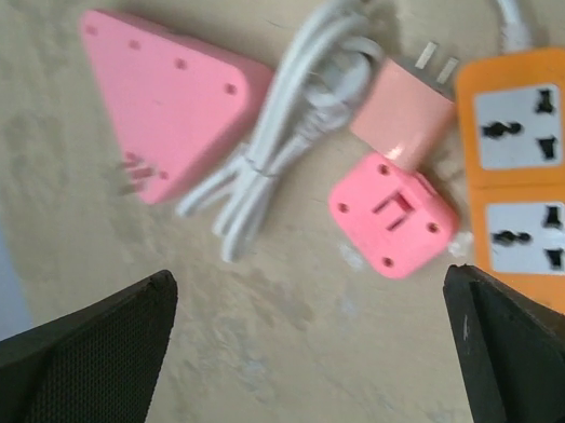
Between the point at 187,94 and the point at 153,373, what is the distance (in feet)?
0.62

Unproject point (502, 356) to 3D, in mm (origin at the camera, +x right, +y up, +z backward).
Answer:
(55, -36, -110)

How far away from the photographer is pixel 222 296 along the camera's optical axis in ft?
1.24

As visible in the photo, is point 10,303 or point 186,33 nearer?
point 186,33

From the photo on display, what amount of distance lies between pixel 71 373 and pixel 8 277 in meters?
0.57

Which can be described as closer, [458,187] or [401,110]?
[401,110]

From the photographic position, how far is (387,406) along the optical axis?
31.2 cm

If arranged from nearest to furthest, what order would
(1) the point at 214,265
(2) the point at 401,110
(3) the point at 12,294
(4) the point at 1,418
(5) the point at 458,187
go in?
(4) the point at 1,418, (2) the point at 401,110, (5) the point at 458,187, (1) the point at 214,265, (3) the point at 12,294

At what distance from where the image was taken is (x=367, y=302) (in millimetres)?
296

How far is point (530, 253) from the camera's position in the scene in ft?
0.64

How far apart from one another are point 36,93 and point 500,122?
1.327ft

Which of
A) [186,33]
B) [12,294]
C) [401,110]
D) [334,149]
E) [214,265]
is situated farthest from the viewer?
[12,294]

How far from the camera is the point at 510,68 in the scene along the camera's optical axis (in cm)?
17.8

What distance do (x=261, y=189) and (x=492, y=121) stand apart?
13.5cm

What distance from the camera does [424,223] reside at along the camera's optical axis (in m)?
0.24

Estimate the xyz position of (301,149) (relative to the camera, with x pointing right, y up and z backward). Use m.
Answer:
(0.012, 0.036, -0.270)

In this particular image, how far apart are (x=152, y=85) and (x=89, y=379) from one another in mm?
232

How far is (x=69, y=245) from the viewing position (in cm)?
48.7

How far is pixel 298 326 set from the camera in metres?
0.34

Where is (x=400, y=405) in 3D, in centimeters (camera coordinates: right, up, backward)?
(7.9, -12.9, -30.5)

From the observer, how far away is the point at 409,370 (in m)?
0.29

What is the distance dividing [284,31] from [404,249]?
144 millimetres

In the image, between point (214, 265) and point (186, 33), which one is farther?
point (214, 265)
